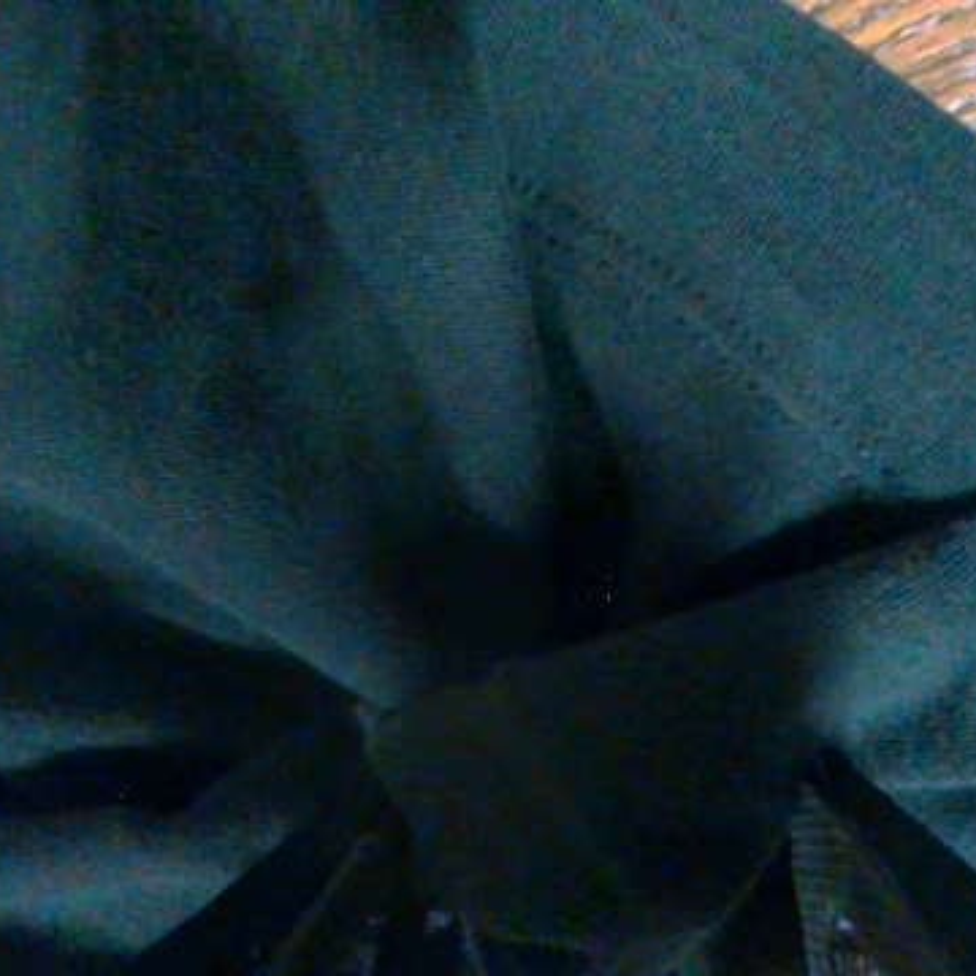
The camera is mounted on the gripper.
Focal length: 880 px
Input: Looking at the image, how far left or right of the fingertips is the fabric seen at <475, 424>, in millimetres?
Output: 14 millimetres to the left
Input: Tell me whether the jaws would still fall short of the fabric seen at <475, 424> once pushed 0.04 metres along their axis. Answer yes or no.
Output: No
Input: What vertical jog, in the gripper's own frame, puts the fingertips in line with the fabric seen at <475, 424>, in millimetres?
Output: 38 millimetres up
